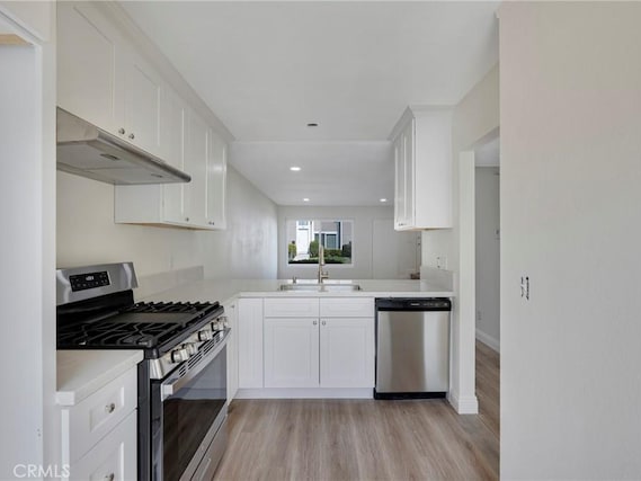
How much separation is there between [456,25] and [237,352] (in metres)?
2.58

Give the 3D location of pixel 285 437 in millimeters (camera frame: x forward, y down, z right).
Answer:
(2212, 1300, -230)

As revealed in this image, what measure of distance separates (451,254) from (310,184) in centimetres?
363

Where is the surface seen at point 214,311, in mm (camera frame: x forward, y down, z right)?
(1869, 395, -589)

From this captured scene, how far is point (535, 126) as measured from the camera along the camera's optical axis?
1202 millimetres

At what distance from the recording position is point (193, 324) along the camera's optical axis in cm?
155

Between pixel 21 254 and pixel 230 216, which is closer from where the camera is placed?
pixel 21 254

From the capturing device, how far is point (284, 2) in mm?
1483

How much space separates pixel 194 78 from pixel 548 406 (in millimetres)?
2484

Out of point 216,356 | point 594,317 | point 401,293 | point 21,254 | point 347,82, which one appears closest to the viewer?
point 21,254

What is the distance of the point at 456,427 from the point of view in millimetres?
2343

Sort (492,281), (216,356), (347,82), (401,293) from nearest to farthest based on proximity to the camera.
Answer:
(216,356) < (347,82) < (401,293) < (492,281)

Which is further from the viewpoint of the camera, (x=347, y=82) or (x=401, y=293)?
(x=401, y=293)

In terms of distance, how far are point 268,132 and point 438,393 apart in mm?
2773

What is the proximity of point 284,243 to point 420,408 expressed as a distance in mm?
7179

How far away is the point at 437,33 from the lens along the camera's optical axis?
66.7 inches

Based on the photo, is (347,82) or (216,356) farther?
(347,82)

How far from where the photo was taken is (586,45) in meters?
0.95

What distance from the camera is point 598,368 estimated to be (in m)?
0.91

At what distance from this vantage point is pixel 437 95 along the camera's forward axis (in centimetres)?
244

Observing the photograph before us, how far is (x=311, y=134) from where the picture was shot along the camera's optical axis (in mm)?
3268

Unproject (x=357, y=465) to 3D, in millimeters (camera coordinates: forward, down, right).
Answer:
(1930, 1298, 214)

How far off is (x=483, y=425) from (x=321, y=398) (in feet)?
4.02
